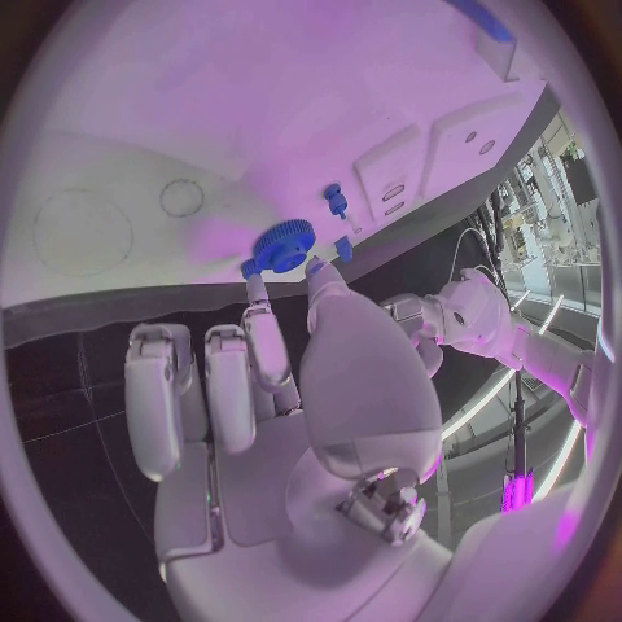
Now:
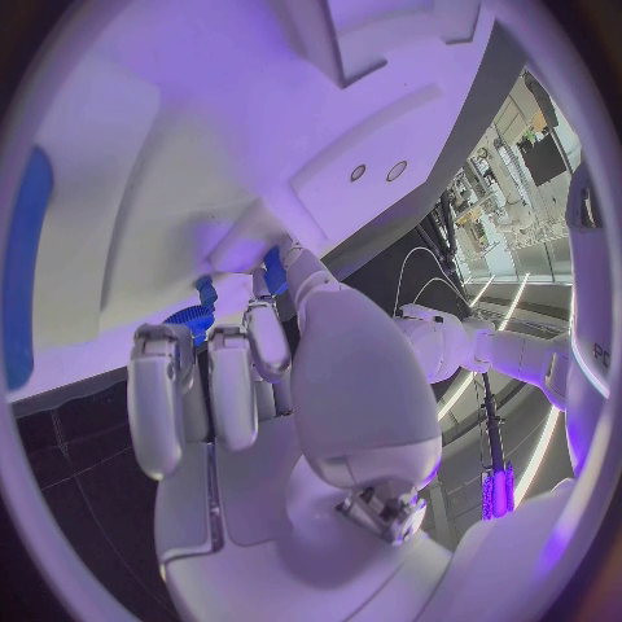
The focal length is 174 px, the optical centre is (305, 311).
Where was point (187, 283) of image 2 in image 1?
[324, 181]
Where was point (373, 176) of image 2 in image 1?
[473, 146]
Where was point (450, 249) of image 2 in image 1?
[496, 246]
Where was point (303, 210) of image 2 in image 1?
[425, 154]
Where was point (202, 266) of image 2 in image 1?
[346, 168]
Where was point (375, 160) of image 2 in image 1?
[480, 132]
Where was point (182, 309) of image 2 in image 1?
[294, 217]
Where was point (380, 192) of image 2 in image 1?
[469, 163]
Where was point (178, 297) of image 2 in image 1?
[304, 196]
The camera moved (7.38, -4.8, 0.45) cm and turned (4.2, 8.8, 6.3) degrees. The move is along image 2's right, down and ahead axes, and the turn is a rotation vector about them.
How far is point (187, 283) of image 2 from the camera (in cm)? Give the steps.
Same point in image 1: (324, 181)
Lens distortion: too large to triangulate
Estimated depth ≈ 10.9 cm
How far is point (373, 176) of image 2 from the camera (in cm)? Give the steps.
Same point in image 1: (473, 146)
Lens distortion: too large to triangulate
Estimated depth ≈ 11.4 cm
